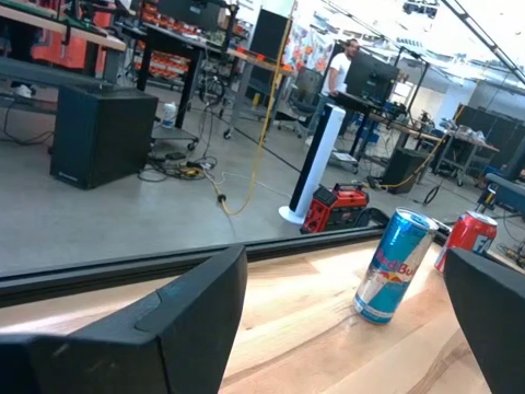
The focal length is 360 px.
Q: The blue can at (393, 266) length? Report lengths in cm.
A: about 13.7 centimetres
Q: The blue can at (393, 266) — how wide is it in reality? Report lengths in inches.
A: about 2.0 inches
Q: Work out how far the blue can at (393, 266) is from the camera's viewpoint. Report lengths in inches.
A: about 15.4 inches
